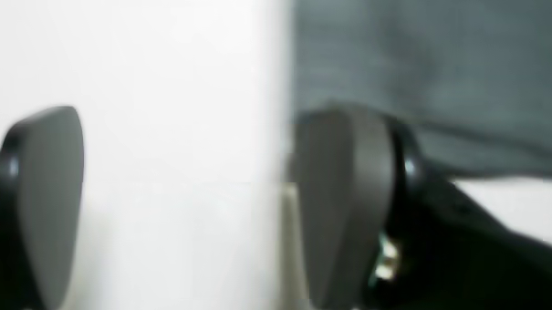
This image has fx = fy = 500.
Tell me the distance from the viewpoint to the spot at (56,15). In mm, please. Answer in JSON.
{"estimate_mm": 144}
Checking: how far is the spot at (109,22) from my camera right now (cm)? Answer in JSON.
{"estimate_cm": 14.3}
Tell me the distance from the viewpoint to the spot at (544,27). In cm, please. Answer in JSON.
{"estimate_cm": 13.4}
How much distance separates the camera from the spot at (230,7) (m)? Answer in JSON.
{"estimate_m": 0.139}
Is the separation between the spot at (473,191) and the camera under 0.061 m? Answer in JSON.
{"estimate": false}
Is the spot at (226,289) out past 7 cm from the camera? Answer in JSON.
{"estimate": true}
